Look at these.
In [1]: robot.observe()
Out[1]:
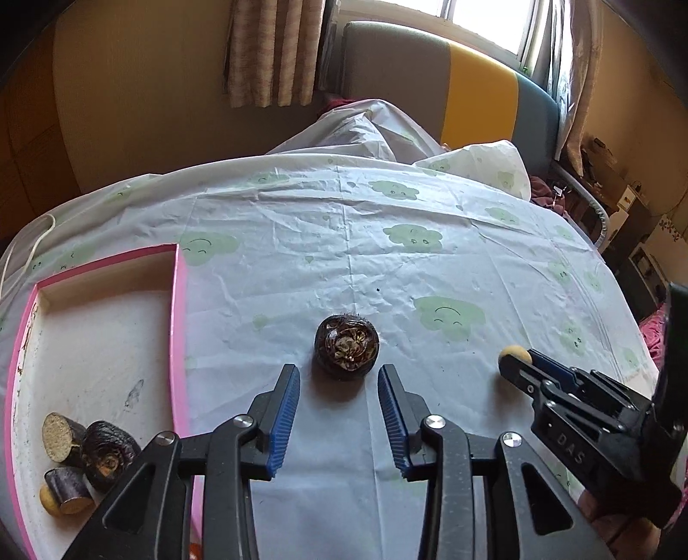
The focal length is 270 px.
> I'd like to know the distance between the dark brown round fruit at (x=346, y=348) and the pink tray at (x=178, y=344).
It comes to 10.8 cm.
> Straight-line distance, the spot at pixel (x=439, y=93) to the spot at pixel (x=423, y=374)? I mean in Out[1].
Roughly 101.6 cm.
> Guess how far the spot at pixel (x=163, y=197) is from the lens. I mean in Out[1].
Roughly 25.5 cm from the viewpoint.
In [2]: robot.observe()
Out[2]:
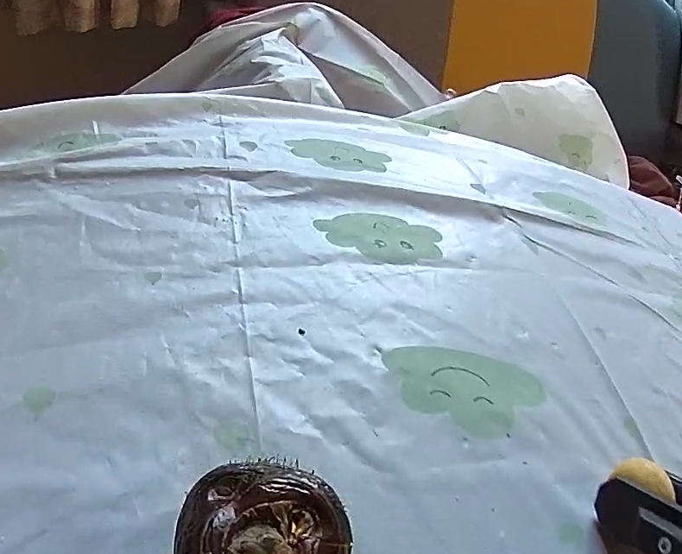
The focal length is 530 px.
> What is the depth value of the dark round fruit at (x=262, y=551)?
9.7 cm or so.
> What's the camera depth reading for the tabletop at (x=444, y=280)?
Around 25.4 cm.
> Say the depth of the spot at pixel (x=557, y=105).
Approximately 59.9 cm.
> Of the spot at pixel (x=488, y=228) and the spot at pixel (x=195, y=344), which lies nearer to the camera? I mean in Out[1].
Pretty sure it's the spot at pixel (x=195, y=344).
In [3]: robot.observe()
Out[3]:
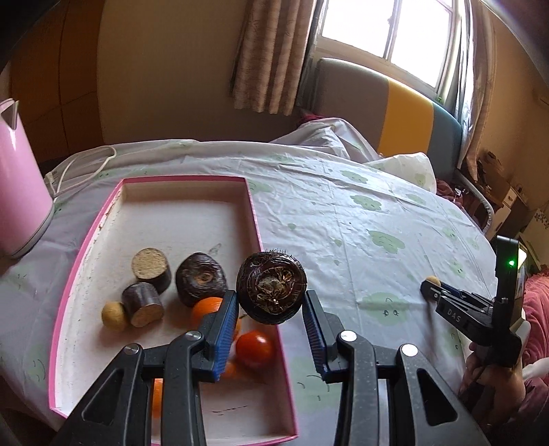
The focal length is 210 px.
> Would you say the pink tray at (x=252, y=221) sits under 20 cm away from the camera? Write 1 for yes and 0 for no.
0
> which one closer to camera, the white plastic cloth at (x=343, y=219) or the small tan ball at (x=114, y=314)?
It's the small tan ball.
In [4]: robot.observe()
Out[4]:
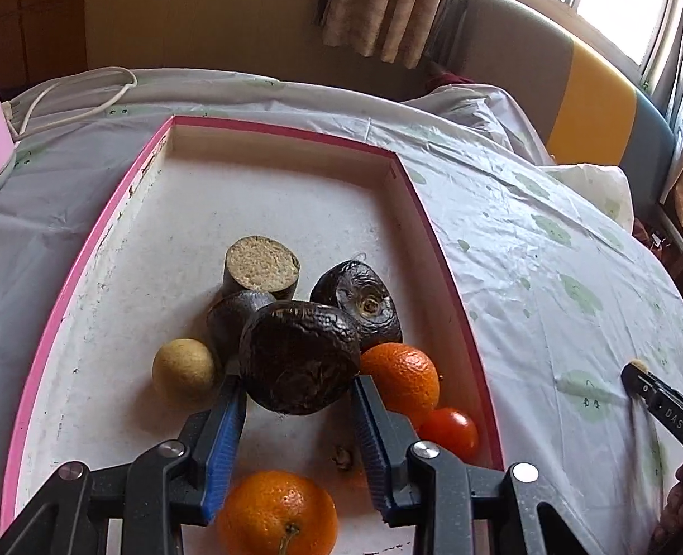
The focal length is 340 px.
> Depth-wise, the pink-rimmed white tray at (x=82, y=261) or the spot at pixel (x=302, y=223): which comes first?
the pink-rimmed white tray at (x=82, y=261)
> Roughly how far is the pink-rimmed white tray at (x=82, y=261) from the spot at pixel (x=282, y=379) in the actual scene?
Roughly 10.9 cm in a straight line.
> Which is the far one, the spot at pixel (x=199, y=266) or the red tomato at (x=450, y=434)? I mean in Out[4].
The spot at pixel (x=199, y=266) is further away.
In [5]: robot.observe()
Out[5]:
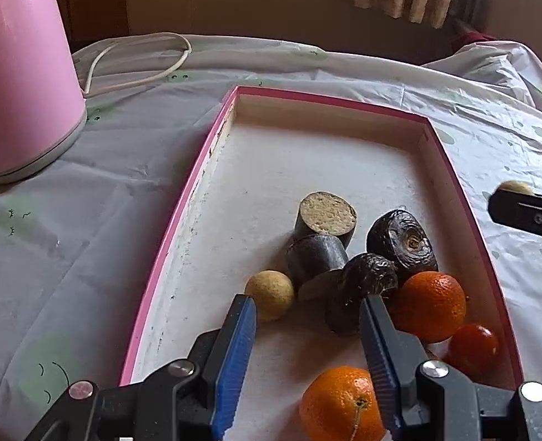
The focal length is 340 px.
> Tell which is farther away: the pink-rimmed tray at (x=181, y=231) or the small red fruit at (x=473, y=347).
It would be the pink-rimmed tray.
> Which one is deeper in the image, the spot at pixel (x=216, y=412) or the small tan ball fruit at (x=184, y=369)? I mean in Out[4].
The small tan ball fruit at (x=184, y=369) is further.
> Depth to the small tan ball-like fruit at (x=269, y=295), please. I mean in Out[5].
Its depth is about 16.5 cm.
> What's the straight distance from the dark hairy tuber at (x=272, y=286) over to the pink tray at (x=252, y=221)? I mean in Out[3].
I'd say 13.5 cm.
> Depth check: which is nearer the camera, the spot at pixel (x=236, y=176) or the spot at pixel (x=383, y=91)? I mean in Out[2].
The nearer one is the spot at pixel (x=236, y=176).
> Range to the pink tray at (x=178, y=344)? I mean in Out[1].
I'd estimate 14.6 cm.
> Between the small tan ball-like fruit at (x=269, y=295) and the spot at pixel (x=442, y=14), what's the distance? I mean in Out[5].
About 109.8 cm, straight-line.
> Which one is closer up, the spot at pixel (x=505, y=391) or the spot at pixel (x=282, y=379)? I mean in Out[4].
Closer: the spot at pixel (x=282, y=379)
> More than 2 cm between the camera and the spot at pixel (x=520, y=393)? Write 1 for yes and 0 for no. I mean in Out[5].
1
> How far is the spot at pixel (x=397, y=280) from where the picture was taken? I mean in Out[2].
24.3 cm from the camera.
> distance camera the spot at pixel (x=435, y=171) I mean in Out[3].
Close to 103.0 cm.
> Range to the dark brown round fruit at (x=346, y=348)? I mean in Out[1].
Its depth is about 15.9 cm.
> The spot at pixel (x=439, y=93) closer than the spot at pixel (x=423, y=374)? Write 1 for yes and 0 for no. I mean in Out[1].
0
